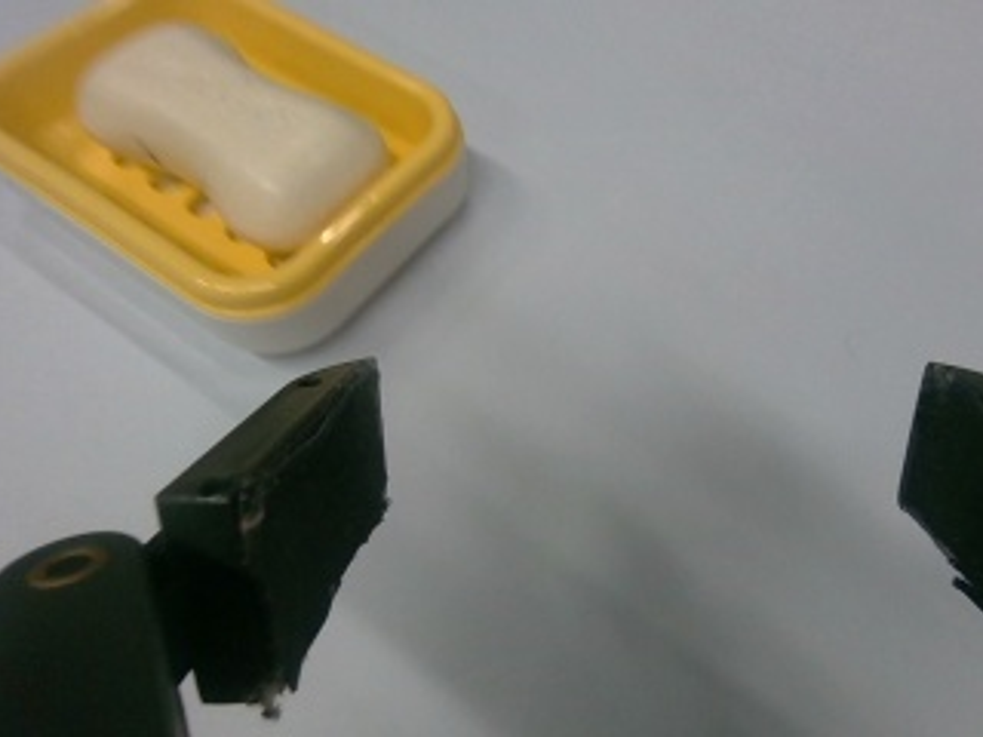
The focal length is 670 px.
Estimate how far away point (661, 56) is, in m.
0.270
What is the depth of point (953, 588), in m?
0.173
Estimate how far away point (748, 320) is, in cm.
21.0
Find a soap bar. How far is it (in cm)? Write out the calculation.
Position in the image: (176, 105)
Edge pixels: (194, 187), (260, 76)
Apparent size = sqrt((260 - 194)^2 + (187 - 76)^2) = 129 px
True size: about 3.7 cm
Distance = focal length * true size / apparent size = 670 * 3.7 / 129 = 19.2 cm
